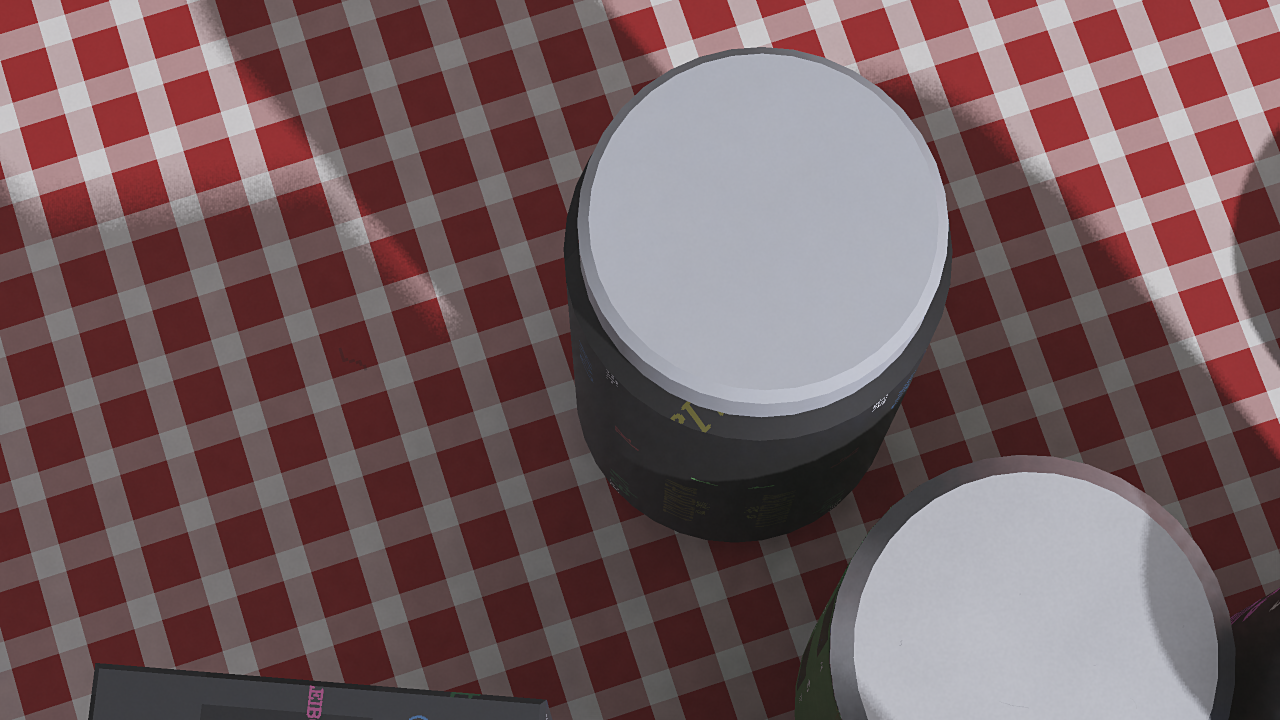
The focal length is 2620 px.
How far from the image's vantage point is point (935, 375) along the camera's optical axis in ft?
1.958

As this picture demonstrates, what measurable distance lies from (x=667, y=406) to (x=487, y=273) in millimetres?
140

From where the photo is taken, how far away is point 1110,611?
474mm

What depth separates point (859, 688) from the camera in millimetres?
471

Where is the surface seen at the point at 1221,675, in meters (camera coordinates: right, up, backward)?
(0.105, -0.057, -0.472)

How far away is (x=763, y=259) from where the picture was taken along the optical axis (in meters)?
0.458

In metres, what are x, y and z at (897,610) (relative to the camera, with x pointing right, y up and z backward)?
(0.047, -0.045, -0.474)

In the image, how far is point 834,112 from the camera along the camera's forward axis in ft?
1.525

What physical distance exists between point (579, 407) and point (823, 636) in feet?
0.318

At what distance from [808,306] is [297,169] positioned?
0.622ft

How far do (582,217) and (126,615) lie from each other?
0.592 ft

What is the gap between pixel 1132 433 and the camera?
1.949 feet

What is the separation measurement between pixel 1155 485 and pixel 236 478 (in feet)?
0.681

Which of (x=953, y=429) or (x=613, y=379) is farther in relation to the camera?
(x=953, y=429)

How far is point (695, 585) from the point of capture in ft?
1.921

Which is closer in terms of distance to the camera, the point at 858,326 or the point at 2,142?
the point at 858,326

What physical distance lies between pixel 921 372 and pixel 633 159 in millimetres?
154

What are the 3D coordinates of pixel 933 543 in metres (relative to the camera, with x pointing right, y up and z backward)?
(0.054, -0.033, -0.477)

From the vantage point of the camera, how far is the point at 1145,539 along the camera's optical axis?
47.7cm

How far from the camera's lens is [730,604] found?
585 millimetres
